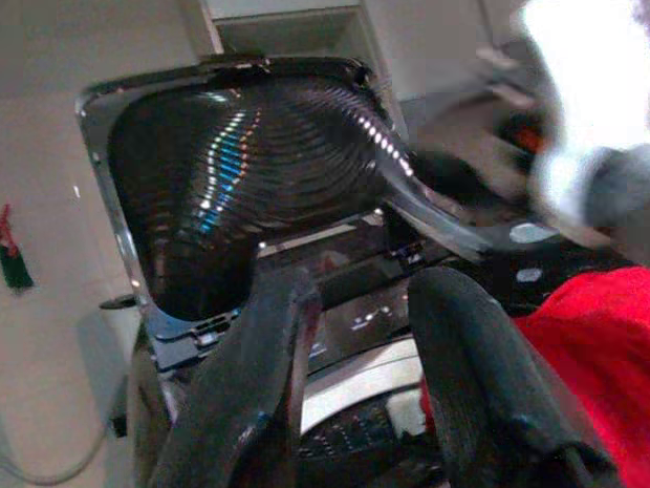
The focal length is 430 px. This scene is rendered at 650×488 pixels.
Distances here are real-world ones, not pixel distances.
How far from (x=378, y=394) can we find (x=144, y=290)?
418 millimetres

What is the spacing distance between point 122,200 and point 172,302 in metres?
0.141

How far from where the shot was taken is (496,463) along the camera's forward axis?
0.202ft

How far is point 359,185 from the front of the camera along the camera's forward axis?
2.001 feet

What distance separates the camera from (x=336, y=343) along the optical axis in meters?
0.655

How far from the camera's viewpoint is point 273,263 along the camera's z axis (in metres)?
0.635

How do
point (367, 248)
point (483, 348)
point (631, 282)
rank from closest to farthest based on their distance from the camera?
point (483, 348) → point (631, 282) → point (367, 248)

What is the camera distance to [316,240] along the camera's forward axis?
676mm

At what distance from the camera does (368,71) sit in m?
0.711

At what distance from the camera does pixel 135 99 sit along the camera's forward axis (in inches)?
22.01

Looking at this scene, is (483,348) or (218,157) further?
(218,157)

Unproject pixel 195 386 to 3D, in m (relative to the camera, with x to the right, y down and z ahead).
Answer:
(-0.020, 0.022, 0.067)

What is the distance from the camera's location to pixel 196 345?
558 millimetres

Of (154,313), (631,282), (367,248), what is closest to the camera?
(631,282)

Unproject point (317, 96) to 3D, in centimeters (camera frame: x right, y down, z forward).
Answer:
(-1.2, -21.7, 62.9)

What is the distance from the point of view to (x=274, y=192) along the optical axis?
1.828 feet

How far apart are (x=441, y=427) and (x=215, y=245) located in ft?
1.564

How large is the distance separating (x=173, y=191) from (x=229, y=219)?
0.250 ft

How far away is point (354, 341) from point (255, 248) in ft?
0.760

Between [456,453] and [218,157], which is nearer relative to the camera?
[456,453]

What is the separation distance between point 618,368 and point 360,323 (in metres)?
0.436

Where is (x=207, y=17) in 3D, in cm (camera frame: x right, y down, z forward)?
(-35.6, -68.3, 128.6)
